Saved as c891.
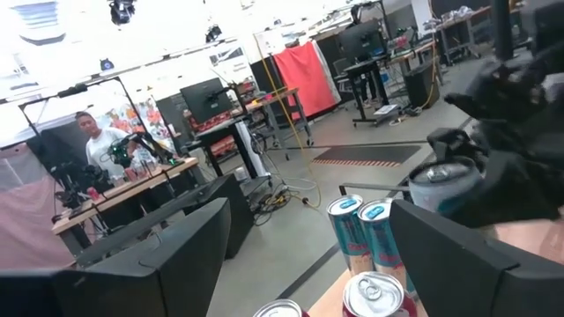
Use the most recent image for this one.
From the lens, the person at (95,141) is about 2.73 m away.
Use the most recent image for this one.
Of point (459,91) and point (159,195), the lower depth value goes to point (459,91).
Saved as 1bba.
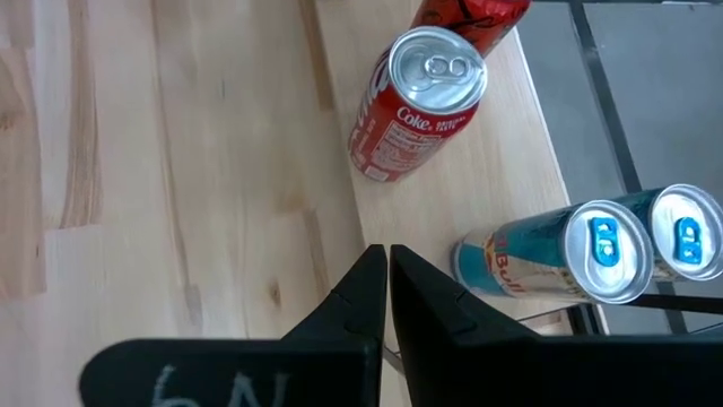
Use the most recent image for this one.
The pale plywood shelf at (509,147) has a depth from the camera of 0.34 m.
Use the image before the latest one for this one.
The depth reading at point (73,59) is 3.83 m.
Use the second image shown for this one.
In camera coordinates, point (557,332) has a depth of 0.36 m.
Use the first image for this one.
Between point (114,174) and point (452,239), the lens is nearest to point (452,239).
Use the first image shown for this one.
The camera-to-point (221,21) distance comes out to 4.89 m.
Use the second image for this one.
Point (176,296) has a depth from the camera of 0.30 m.
